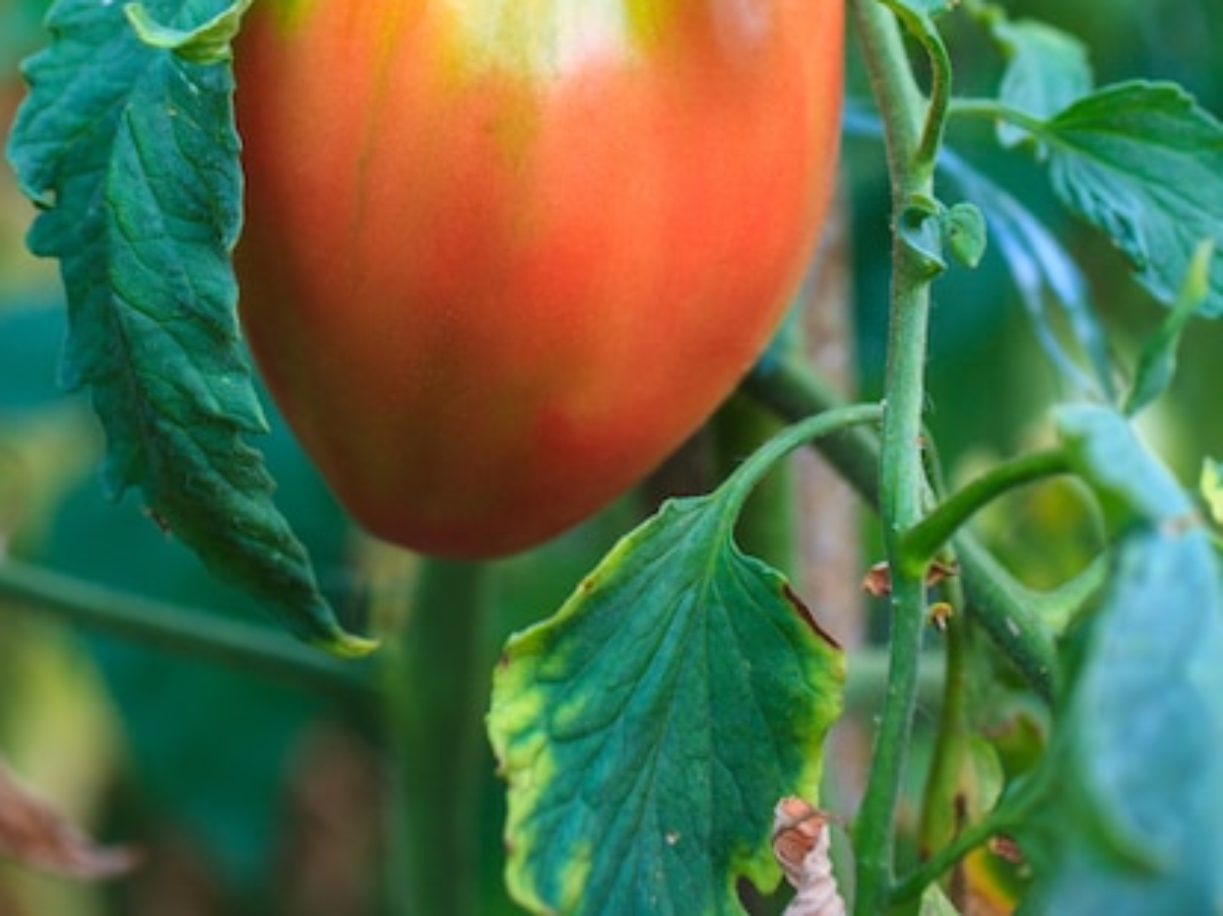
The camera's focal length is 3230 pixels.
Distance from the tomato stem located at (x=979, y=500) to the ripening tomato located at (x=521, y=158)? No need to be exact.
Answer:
8 centimetres
